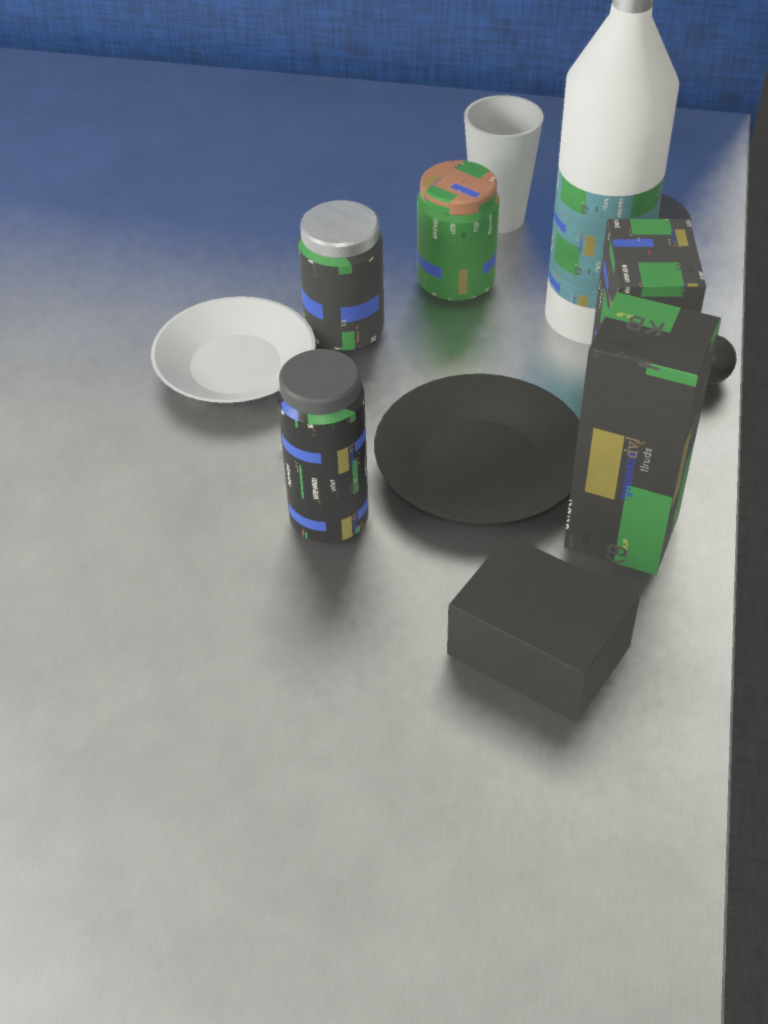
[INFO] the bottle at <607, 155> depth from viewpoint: 1.045 metres
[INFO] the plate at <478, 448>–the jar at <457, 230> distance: 0.211 metres
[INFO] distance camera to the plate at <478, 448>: 1.089 metres
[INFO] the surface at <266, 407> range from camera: 1.133 metres
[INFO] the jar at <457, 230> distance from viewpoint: 1.165 metres
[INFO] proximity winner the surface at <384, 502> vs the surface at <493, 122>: The surface at <384, 502>
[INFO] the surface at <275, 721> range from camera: 0.914 metres
